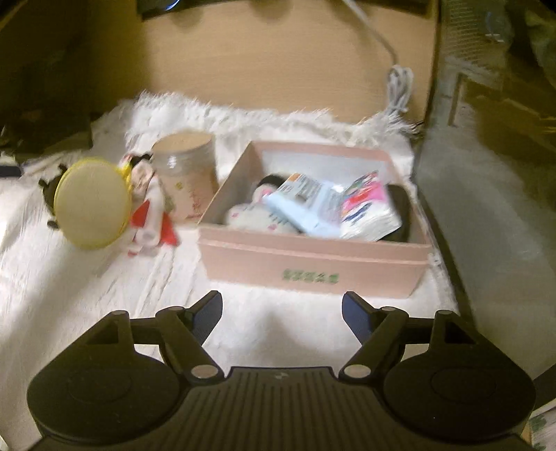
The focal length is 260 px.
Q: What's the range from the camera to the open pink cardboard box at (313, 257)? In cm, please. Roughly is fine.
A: about 20 centimetres
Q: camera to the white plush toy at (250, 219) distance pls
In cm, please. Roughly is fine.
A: about 25 centimetres
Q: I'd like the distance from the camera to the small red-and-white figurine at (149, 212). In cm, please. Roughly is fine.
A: about 28 centimetres
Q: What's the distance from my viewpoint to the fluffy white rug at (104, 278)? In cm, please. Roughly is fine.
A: about 24 centimetres
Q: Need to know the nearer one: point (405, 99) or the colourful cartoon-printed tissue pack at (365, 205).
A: the colourful cartoon-printed tissue pack at (365, 205)
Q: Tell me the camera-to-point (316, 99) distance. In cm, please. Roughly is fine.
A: about 38 centimetres
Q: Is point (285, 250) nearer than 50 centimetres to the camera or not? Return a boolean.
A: true
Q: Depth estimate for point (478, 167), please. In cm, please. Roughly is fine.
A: about 19 centimetres
